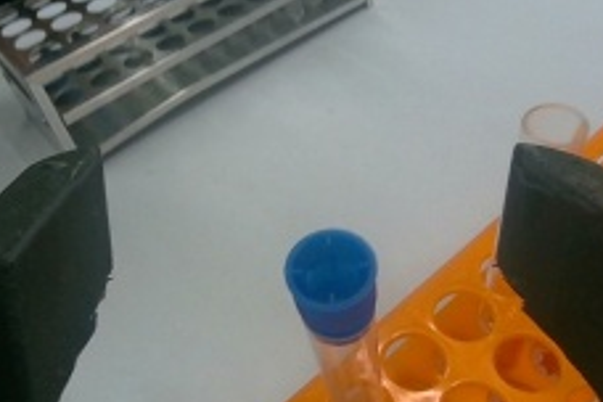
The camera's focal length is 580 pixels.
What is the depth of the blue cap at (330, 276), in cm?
10.7
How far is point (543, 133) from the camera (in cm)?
13.7
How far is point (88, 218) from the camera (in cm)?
9.4
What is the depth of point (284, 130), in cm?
33.9
